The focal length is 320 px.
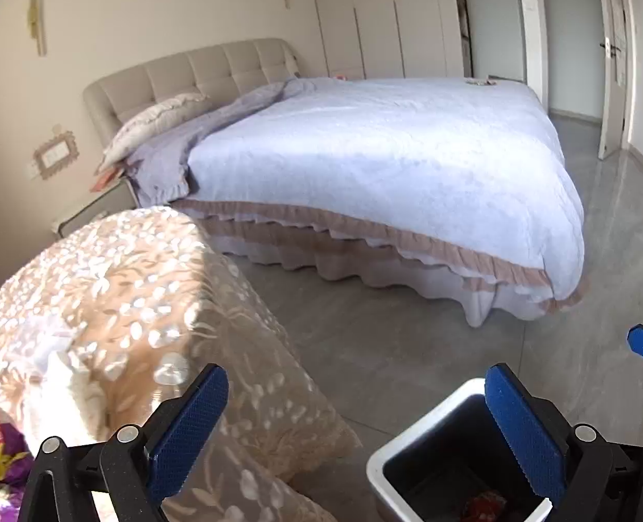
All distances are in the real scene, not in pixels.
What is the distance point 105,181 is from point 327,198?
1.321 m

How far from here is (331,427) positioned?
392mm

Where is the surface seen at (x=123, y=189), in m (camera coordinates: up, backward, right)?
(0.377, -1.376, -1.020)

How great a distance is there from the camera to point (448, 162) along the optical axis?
1.954ft

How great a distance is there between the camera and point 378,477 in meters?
0.292

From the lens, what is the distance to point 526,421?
6.7 cm

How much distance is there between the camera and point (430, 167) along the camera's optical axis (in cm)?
61.9

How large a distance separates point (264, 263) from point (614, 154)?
274.0cm

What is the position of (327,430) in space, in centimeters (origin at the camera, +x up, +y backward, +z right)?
(-22.8, -38.7, 0.4)

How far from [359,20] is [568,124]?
2.438m

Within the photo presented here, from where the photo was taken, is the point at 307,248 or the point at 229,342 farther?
the point at 307,248

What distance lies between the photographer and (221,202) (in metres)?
1.094

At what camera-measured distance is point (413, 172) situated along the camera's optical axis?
0.648 meters

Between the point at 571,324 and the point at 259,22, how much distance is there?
9.703 ft

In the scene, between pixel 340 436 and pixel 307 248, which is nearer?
pixel 340 436

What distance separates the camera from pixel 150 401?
0.147 m

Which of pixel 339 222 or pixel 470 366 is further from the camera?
pixel 339 222

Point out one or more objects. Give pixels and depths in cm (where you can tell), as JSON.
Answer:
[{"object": "grey floor", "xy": [405, 339], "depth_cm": 79.5}, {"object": "trash bin", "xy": [407, 444], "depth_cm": 31.8}, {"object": "bed", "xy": [405, 159], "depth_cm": 65.0}, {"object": "lace tablecloth", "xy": [147, 298]}, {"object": "snack wrapper", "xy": [483, 509], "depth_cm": 36.7}]
